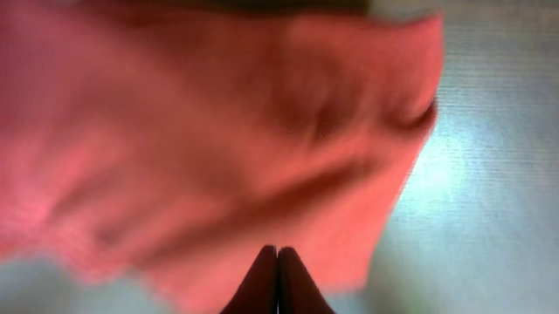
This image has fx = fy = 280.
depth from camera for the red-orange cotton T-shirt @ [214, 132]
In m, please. About 0.140 m.
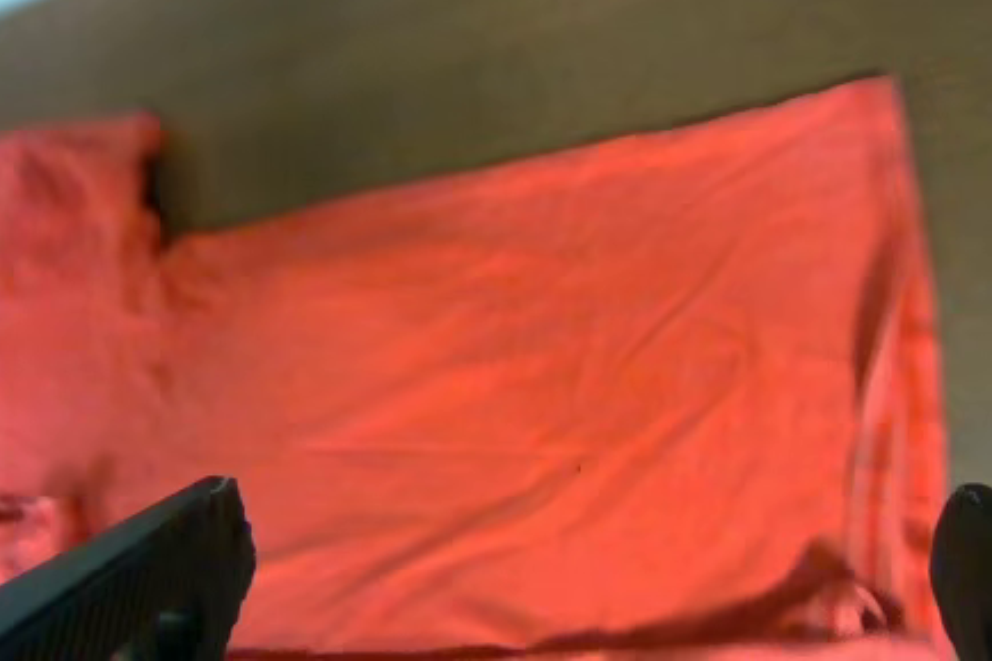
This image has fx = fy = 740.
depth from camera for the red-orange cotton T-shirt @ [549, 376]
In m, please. About 0.371 m.
